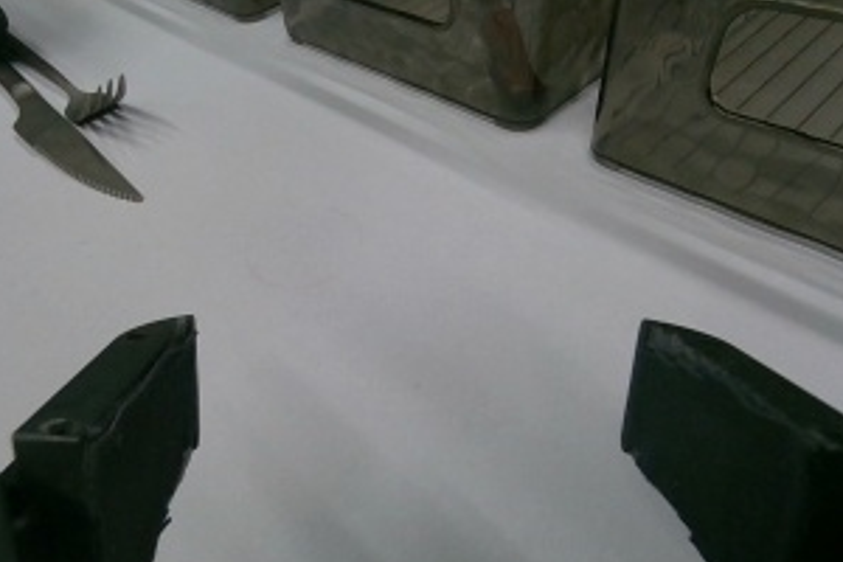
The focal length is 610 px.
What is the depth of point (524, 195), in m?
0.203
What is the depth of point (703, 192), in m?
0.189
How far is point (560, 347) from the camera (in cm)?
16.0
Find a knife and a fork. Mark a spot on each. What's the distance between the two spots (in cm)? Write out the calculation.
Knife: pixel (43, 127), depth: about 27.7 cm
Fork: pixel (91, 102), depth: about 28.2 cm
Gap in the image plane: about 2.4 cm
Depth gap = 28.2 - 27.7 = 0.5 cm
Total distance = sqrt(gap in the image plane^2 + depth gap^2) = sqrt(2.4^2 + 0.5^2) = 2.5 cm
